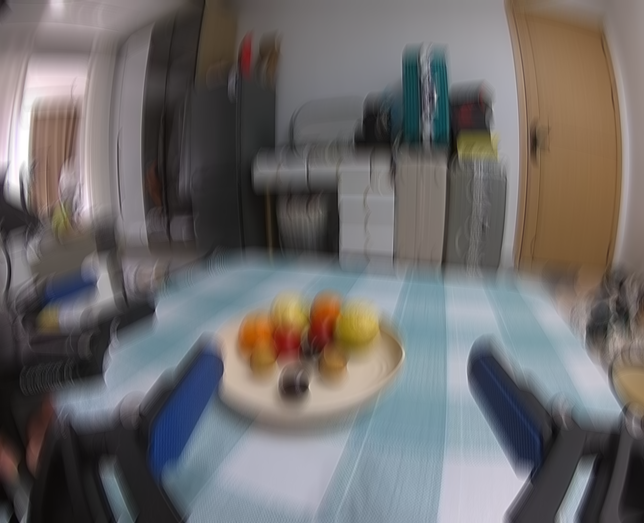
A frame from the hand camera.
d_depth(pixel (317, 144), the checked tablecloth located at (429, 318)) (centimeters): 183
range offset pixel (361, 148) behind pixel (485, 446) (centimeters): 163
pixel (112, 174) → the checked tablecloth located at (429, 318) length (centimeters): 367
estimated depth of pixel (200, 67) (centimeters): 203
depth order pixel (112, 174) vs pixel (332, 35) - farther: pixel (112, 174)
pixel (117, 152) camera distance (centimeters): 261
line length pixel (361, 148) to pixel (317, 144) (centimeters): 55
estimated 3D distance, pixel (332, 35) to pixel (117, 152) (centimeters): 255
